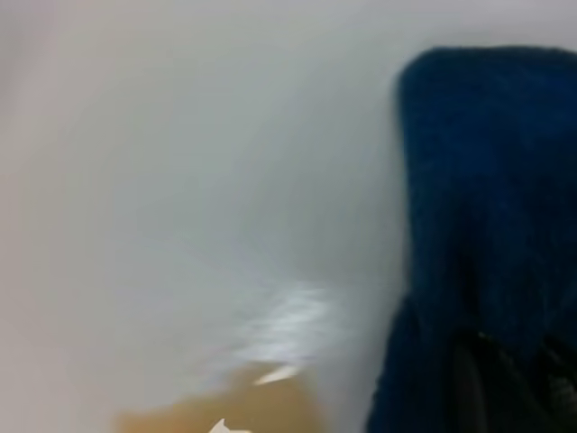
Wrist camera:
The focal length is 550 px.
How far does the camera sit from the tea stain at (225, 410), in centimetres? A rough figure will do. 13 cm.
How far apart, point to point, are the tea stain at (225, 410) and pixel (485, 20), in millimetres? 118 mm.
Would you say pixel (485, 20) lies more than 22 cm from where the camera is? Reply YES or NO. NO.
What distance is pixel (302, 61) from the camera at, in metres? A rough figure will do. 0.14 m.
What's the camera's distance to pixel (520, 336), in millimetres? 123 mm.
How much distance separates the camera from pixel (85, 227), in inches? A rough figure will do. 5 in.
